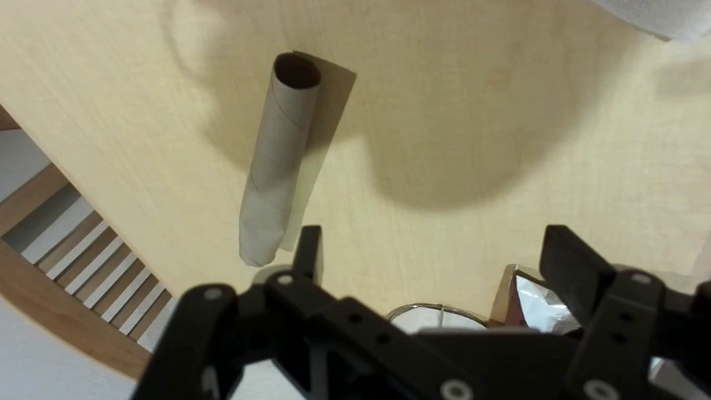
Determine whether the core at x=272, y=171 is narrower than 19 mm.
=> Nope.
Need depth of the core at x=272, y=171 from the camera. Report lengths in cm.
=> The depth is 38.1 cm.
